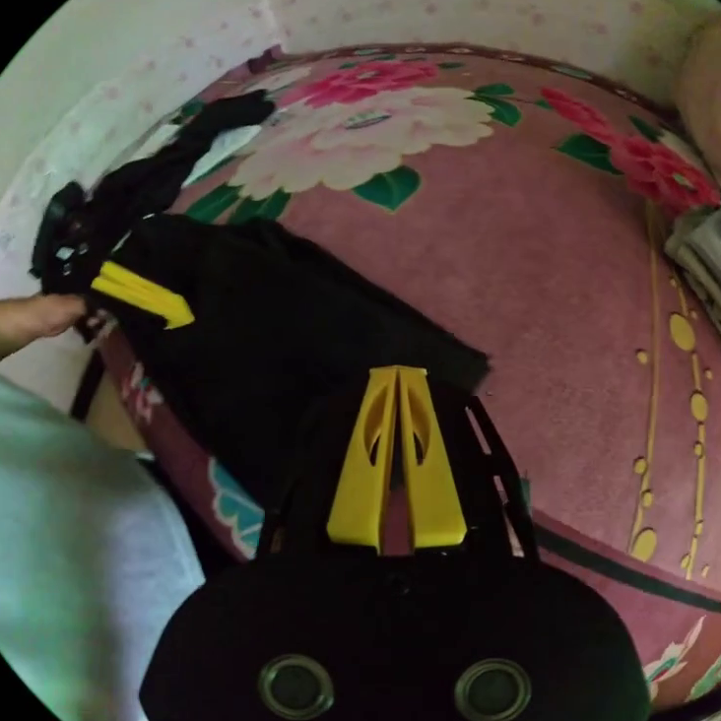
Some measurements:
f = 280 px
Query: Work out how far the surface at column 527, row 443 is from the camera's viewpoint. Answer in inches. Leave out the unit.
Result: 10.1
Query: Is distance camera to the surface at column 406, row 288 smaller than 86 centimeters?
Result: Yes.
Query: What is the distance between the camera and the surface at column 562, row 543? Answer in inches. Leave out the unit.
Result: 8.1
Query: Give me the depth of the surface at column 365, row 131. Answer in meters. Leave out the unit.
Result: 0.554
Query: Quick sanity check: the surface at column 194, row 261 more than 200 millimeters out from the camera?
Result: Yes.
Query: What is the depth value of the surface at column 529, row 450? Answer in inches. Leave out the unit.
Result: 9.9
